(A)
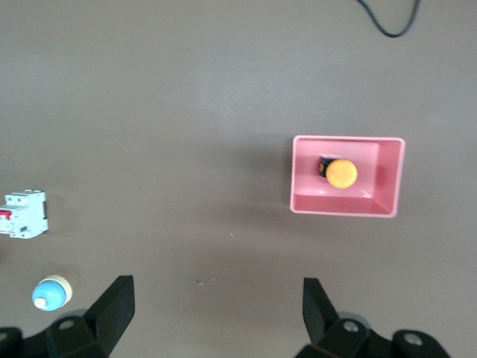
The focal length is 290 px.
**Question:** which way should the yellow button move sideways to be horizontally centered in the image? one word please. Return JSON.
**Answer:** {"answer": "left"}

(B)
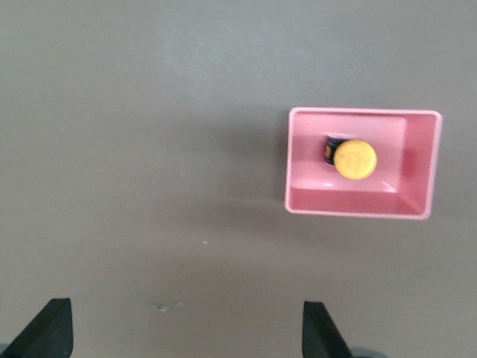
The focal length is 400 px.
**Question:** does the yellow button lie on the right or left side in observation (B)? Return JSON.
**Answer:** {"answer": "right"}

